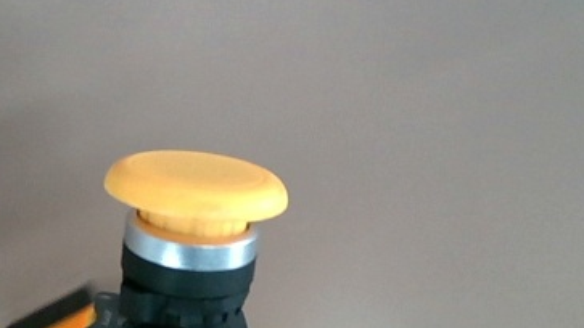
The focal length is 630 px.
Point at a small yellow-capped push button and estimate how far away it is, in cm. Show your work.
Pixel: (201, 196)
Edge pixels: (106, 189), (287, 203)
Apparent size = √((287 − 106)² + (203 − 189)²) = 182 px
Actual size ≈ 4.1 cm
Depth = focal length × actual size ÷ apparent size = 630 × 4.1 ÷ 182 = 14.2 cm
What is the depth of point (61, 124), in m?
0.415
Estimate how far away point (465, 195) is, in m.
0.520
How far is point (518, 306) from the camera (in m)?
0.583
